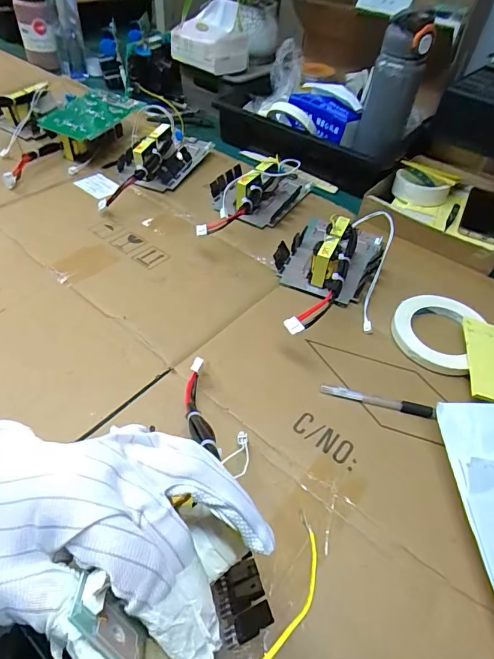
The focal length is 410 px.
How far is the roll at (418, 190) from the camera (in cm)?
66.8
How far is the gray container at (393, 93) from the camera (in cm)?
64.1
